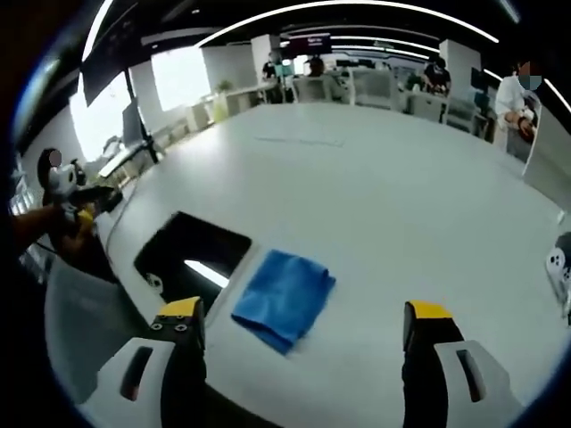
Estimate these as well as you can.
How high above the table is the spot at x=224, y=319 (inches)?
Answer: 0.0
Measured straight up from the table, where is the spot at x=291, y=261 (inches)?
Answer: 0.7
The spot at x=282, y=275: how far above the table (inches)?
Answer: 0.7
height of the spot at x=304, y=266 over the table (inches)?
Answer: 0.8
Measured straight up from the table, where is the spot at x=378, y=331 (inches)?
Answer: 0.0
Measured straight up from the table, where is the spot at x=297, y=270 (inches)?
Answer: 0.8
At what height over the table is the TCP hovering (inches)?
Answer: 3.4
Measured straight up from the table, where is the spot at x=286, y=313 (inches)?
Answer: 0.7
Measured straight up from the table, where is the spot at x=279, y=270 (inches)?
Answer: 0.7
